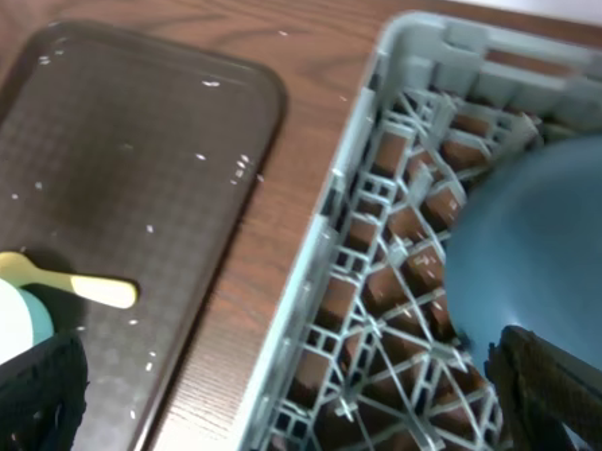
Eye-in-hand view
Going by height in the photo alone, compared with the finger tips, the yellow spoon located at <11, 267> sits higher.
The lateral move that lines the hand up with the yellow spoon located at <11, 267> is 26.0cm left.
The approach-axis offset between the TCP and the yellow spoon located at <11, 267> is 28.0cm.
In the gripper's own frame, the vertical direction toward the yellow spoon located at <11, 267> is down.
